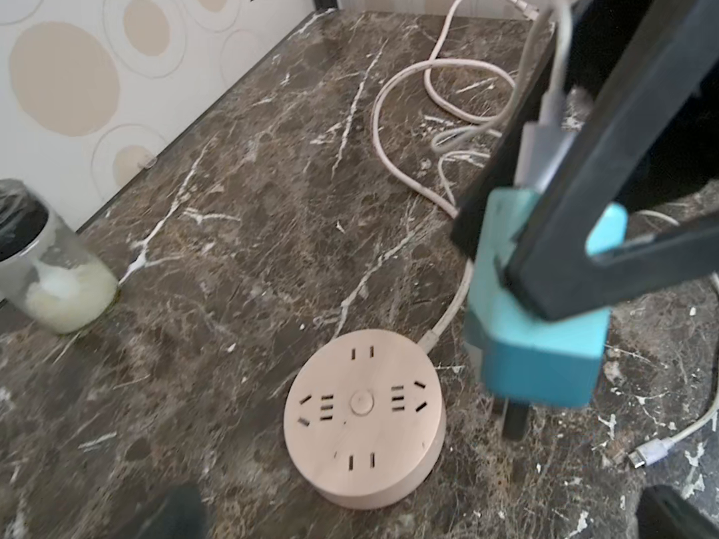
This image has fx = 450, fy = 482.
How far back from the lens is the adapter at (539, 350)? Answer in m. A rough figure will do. 0.09
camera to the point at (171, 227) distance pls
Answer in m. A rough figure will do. 0.48
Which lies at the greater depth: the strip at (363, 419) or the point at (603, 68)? strip at (363, 419)
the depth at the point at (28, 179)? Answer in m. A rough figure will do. 0.50
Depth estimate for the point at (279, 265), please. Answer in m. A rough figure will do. 0.41
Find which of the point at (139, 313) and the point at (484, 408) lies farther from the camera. point at (139, 313)
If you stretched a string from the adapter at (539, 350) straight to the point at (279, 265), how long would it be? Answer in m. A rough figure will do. 0.34
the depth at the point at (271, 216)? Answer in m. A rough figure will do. 0.46
